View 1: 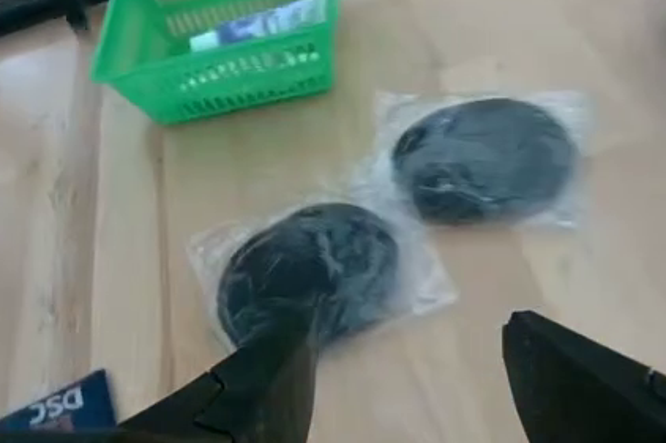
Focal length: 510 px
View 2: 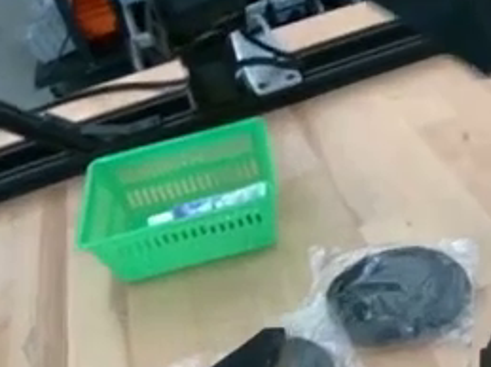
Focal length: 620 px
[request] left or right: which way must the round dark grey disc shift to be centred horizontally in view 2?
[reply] left
